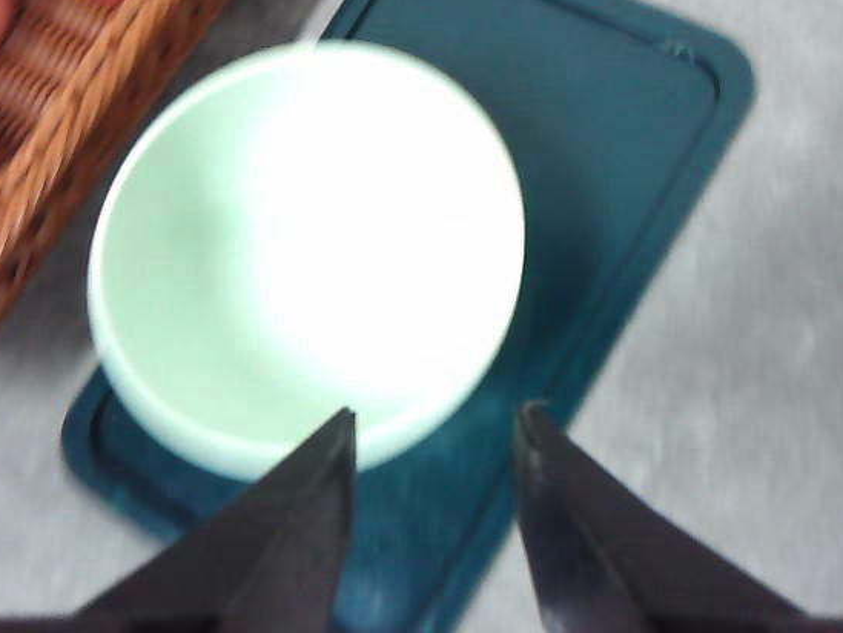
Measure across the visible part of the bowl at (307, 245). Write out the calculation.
True size ≈ 13.3 cm
Opposite edges: (89, 279), (523, 238)
Apparent size = sqrt((523 - 89)^2 + (279 - 238)^2) = 436 px
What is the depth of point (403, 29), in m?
0.286
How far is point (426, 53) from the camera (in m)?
0.282
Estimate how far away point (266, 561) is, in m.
0.076
